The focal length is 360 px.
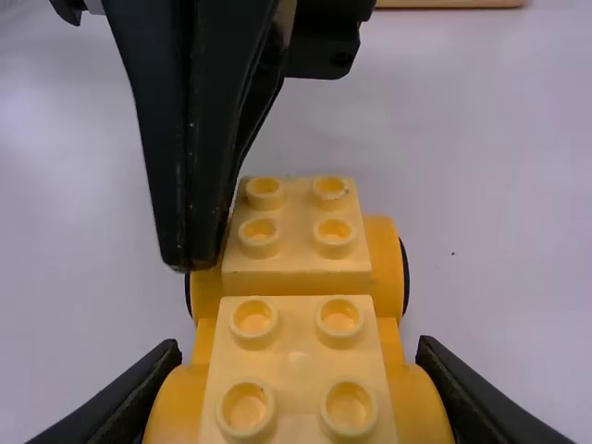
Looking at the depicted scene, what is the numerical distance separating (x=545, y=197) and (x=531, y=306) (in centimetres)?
6.4

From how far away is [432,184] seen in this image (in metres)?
0.168

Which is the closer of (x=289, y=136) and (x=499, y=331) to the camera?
(x=499, y=331)

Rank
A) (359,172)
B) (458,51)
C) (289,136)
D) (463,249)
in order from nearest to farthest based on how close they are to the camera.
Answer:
(463,249)
(359,172)
(289,136)
(458,51)

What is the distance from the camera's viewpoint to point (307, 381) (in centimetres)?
6.5

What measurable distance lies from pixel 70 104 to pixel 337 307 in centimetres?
23.4

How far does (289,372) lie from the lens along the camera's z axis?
66mm

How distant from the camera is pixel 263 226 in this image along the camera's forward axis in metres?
0.086

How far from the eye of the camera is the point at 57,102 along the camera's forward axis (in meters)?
0.230

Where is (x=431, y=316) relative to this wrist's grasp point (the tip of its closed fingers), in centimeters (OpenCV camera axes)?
(4.4, -0.5, 2.5)

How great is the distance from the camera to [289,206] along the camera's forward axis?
9.2cm

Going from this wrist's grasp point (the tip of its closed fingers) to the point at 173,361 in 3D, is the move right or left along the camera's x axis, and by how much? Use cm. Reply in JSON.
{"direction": "left", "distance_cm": 3.0}

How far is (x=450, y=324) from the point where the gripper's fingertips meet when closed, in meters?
0.054

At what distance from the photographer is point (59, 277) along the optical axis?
0.438ft

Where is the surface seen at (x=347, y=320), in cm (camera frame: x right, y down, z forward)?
(1.0, 1.9, 7.4)

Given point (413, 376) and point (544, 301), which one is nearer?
point (413, 376)

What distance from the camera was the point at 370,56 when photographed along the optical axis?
27.5 cm

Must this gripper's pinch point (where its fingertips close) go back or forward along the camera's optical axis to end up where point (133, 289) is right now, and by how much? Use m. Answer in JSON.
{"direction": "forward", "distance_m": 0.034}

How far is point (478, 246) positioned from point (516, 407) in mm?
90

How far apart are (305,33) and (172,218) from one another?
82 millimetres

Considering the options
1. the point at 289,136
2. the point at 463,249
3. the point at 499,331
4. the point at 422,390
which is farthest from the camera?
the point at 289,136

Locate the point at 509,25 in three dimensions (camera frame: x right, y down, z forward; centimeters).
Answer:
(19.0, -18.1, 32.2)

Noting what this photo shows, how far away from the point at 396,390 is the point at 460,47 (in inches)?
11.79

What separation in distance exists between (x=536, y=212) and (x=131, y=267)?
0.167 meters

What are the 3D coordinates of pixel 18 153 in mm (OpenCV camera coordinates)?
(-148, -39, 191)

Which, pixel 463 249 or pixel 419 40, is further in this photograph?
pixel 419 40

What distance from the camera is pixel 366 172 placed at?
175 millimetres
